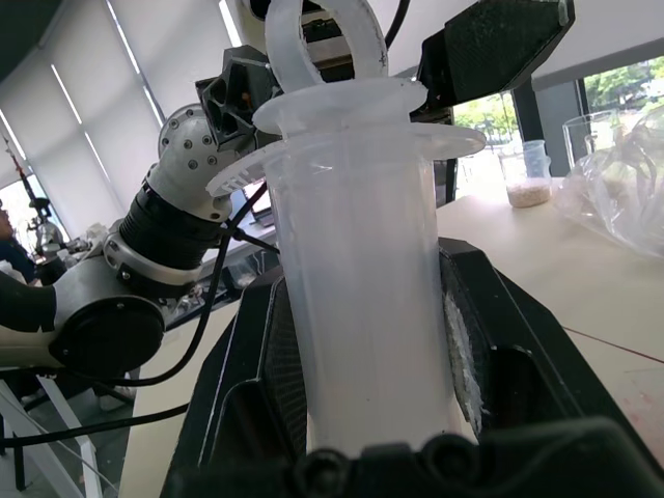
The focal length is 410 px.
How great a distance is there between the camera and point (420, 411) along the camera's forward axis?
0.083 m

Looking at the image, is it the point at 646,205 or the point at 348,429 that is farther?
the point at 646,205

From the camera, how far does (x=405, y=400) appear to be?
0.082m

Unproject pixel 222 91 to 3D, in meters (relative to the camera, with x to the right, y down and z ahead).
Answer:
(-0.050, -0.075, 0.196)

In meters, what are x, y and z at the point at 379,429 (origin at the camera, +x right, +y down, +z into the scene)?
(0.010, 0.036, 0.082)

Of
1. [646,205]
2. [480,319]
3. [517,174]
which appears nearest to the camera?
[480,319]

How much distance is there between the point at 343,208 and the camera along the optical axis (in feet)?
0.246

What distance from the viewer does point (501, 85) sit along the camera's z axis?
0.366ft

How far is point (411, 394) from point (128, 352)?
0.782ft

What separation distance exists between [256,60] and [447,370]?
0.155 meters

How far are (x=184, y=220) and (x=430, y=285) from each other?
0.676 feet

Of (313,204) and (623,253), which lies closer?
(313,204)

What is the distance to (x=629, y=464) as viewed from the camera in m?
0.051

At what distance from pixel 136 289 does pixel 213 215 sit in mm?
68

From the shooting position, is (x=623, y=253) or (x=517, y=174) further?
(x=517, y=174)

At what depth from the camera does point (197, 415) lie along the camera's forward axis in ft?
0.197

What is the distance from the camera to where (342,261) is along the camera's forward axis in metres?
0.076

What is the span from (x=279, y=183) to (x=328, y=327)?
2.9 centimetres

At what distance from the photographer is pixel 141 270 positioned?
10.07 inches

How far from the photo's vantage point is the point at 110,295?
9.83 inches

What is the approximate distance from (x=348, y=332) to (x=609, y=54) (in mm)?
967

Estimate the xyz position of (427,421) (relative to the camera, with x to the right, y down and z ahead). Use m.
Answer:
(0.021, 0.035, 0.084)

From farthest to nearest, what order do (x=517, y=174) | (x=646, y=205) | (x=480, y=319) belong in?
(x=517, y=174) > (x=646, y=205) > (x=480, y=319)
